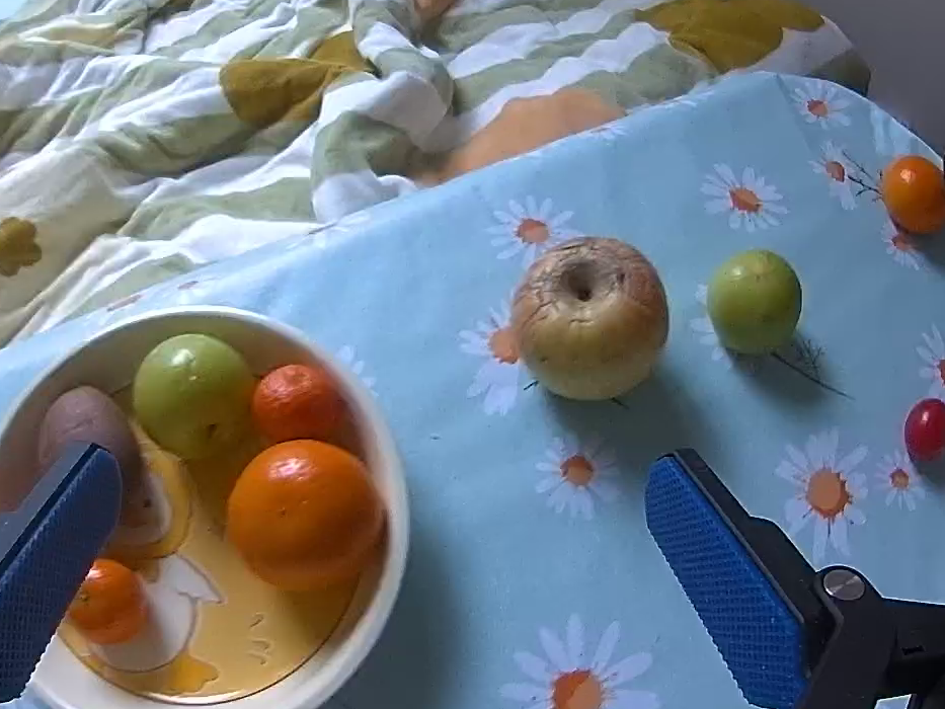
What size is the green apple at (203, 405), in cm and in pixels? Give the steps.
True size ≈ 5.4 cm
Edges: (156, 347), (232, 441)
Size in pixels = sqrt((232 - 156)^2 + (441 - 347)^2) = 121 px
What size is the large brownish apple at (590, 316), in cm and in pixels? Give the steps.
True size ≈ 7.6 cm
Edges: (566, 242), (616, 396)
Size in pixels = sqrt((616 - 566)^2 + (396 - 242)^2) = 162 px
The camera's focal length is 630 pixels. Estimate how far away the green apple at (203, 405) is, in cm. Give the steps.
Distance from the camera = focal length * true size / size in pixels = 630 * 5.4 / 121 = 28.1 cm
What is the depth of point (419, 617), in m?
0.243
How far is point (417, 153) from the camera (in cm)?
66.0
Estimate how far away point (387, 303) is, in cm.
34.9
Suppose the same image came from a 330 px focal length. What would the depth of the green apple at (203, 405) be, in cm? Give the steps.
Distance from the camera = focal length * true size / size in pixels = 330 * 5.4 / 121 = 14.7 cm
